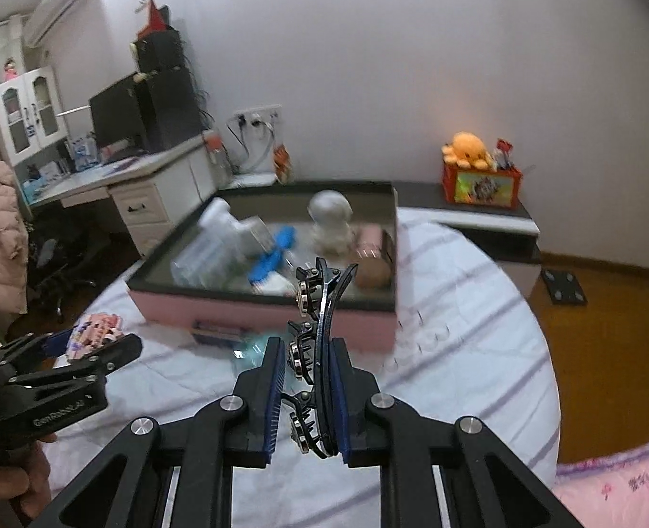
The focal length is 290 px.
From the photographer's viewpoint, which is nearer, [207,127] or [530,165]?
[530,165]

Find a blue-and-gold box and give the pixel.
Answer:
(219, 331)

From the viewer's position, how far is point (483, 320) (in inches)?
10.00

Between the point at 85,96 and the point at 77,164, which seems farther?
the point at 77,164

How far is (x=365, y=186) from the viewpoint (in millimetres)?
402

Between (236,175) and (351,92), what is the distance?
0.736 meters

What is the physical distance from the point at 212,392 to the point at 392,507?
22.3 cm

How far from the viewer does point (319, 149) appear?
1.325 meters

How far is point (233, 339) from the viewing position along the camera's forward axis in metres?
0.253

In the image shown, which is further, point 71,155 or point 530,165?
point 71,155

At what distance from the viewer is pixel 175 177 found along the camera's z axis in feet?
3.639

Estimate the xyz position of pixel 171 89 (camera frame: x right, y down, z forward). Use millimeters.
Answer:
(-668, -797, 1023)

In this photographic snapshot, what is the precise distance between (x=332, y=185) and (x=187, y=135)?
3.721ft

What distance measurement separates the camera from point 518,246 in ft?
3.278

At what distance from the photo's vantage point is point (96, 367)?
5.09 inches

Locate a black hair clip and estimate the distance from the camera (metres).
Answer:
[317, 329], 0.117 metres

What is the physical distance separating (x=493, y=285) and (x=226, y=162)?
1372mm

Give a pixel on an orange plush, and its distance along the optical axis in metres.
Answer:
(469,150), 0.978 metres

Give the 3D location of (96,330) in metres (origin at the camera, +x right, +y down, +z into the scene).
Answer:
(-0.167, 0.048, 0.164)

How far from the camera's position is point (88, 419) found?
7.32 inches
